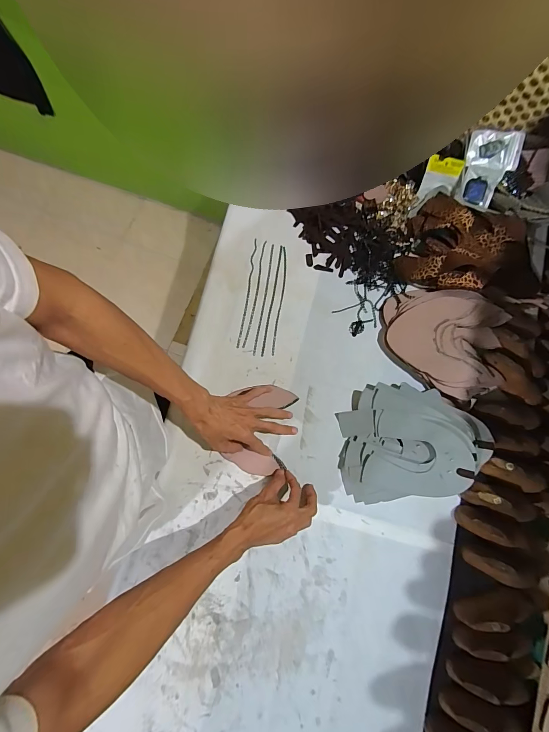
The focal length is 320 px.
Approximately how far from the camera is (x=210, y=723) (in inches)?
20.86

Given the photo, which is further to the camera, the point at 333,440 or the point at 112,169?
the point at 112,169

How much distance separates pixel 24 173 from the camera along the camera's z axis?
1.586m

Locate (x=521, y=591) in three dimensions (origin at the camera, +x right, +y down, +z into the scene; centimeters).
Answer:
(43.4, 39.6, 56.7)

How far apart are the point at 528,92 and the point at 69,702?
1.168 meters

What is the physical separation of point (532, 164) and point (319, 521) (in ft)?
2.749

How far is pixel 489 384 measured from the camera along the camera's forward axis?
615 mm

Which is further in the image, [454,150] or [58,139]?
[58,139]

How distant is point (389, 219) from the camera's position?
2.239ft

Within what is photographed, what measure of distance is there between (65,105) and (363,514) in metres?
1.663

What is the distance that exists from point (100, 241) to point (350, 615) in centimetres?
163.0

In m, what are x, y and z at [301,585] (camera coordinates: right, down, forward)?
(0.048, 0.392, 0.577)

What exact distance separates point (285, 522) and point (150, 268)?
1257 millimetres

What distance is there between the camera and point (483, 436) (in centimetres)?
56.0

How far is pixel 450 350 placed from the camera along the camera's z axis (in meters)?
0.618

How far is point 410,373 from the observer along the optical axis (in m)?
0.639

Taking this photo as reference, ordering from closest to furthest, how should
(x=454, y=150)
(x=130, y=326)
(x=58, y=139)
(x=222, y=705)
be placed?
(x=130, y=326), (x=222, y=705), (x=454, y=150), (x=58, y=139)

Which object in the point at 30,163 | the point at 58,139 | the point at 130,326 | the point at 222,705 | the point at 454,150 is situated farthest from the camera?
the point at 30,163

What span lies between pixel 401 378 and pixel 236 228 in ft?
1.516

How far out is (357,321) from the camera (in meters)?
0.662

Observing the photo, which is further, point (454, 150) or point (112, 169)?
point (112, 169)

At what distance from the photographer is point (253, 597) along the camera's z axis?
56.8 centimetres

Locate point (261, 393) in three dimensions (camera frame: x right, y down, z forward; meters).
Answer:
(-0.023, 0.049, 0.578)
